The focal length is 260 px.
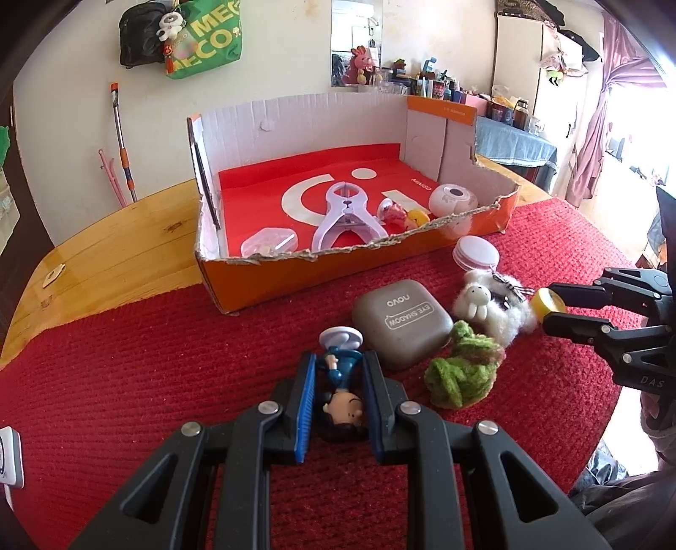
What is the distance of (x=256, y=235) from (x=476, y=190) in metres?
0.238

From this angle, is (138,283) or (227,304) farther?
(138,283)

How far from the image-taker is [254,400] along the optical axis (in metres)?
0.120

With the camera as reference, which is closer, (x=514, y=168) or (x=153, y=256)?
(x=153, y=256)

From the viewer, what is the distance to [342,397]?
0.341 feet

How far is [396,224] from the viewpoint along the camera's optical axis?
0.715 ft

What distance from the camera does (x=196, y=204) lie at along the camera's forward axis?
28.1 centimetres

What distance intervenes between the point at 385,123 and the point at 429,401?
345 mm

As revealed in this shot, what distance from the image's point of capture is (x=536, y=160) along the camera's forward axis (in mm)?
1010

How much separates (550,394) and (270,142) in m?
0.361

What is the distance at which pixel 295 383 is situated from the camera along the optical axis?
3.72 inches

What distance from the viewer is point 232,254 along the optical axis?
194mm

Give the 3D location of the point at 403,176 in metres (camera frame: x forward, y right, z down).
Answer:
(0.305, 0.085, -0.152)

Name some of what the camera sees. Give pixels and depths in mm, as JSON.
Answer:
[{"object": "red floor", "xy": [282, 310], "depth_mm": 159}, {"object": "ribbed red woven cloth", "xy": [148, 381], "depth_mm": 121}, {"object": "wooden counter", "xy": [127, 237], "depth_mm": 243}, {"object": "flat round pink-white lid", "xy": [475, 252], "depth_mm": 183}, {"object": "smooth grey rounded-square eye-shadow case", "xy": [402, 322], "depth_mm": 131}, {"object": "checked bow", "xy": [492, 303], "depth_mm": 141}]

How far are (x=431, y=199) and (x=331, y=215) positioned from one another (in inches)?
3.99

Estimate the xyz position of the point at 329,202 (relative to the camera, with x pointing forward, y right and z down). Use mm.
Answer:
(209, -8, -76)

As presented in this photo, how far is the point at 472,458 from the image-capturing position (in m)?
0.060
